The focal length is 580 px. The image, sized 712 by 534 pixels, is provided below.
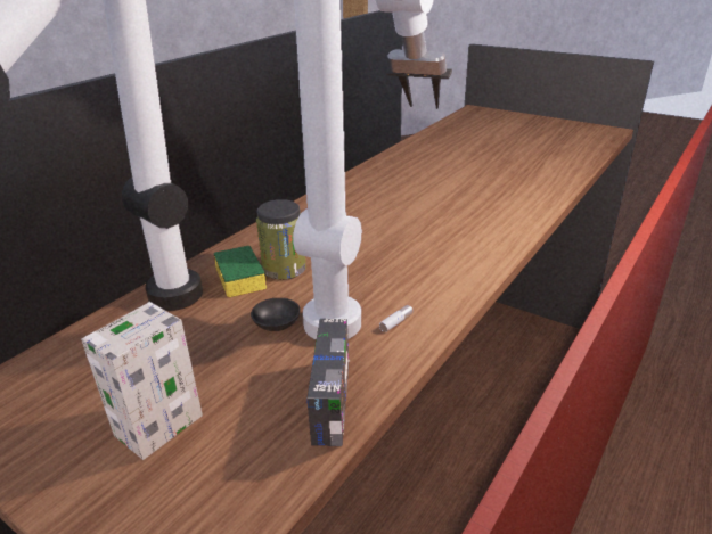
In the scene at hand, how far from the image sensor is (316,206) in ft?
2.69

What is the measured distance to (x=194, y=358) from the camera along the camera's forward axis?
0.90 meters

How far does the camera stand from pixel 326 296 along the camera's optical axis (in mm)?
895

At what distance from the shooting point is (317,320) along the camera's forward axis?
91.3 cm

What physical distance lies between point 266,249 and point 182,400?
0.37 meters

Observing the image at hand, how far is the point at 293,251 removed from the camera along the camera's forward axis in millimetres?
1053

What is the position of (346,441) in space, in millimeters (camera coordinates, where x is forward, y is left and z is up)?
(746, 12, -224)

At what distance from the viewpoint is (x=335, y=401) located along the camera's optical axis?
0.70m

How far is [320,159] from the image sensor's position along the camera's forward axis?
782 millimetres

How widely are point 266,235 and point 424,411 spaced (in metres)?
1.03

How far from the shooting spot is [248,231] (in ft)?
4.11

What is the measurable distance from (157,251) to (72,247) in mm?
400

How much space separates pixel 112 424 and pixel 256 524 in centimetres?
24.0

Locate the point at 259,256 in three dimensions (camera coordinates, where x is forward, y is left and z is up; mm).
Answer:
(1160, 195, 21)

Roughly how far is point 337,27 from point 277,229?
1.315 feet

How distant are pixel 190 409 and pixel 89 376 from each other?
0.674 ft

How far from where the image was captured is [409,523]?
150.6 centimetres

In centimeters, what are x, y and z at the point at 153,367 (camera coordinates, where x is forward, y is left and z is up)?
(69.3, 24.3, -12.0)
